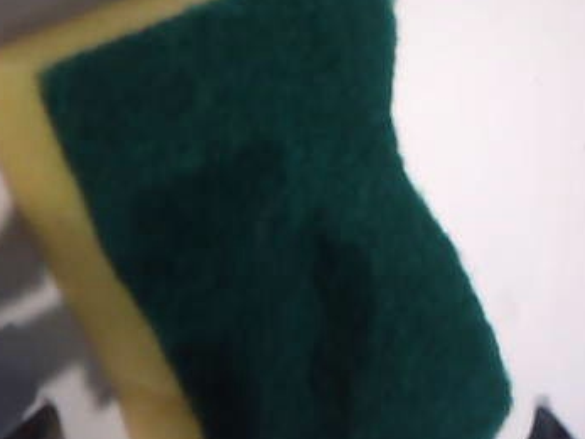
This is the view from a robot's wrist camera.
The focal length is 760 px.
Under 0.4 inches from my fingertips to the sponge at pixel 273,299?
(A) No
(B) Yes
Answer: (A) No
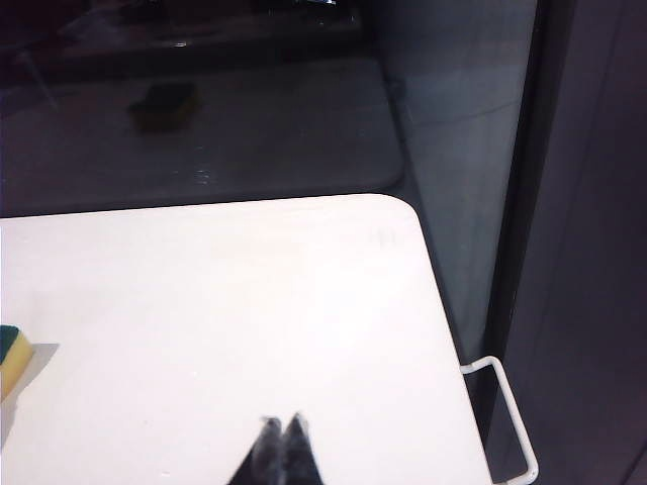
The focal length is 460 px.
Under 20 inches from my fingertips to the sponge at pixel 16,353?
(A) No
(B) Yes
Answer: (B) Yes
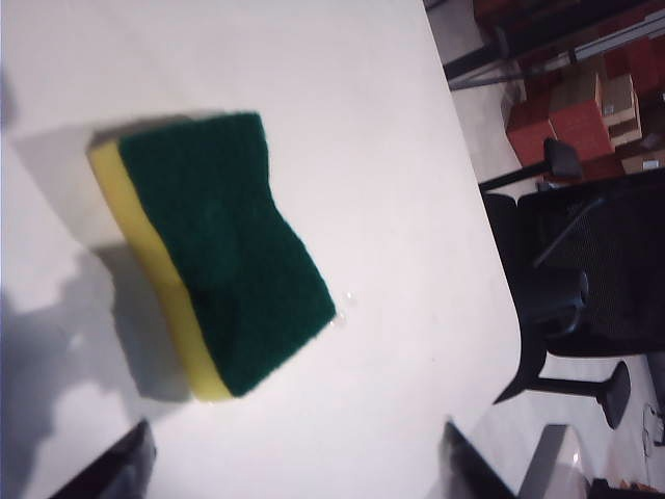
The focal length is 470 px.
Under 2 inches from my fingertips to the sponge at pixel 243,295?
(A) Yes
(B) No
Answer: (B) No
